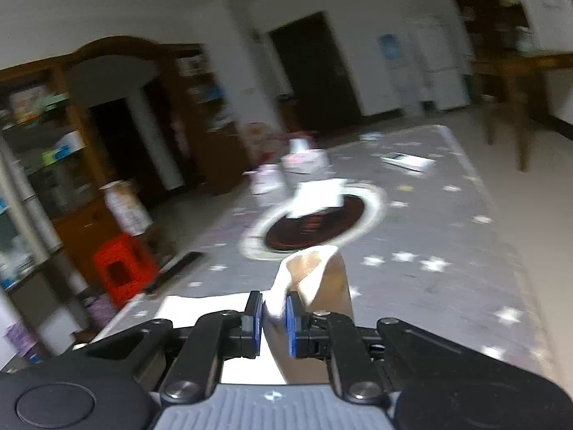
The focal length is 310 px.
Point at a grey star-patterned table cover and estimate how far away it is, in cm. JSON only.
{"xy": [434, 267], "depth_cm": 36.5}
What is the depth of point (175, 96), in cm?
371.1
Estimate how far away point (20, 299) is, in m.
1.413
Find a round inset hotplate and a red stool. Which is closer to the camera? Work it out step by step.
Round inset hotplate: at (273, 236), depth ≈ 65.3 cm
Red stool: at (125, 267), depth ≈ 199.7 cm
Compare the depths: 65.3 < 199.7
Answer: round inset hotplate
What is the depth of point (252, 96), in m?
4.218
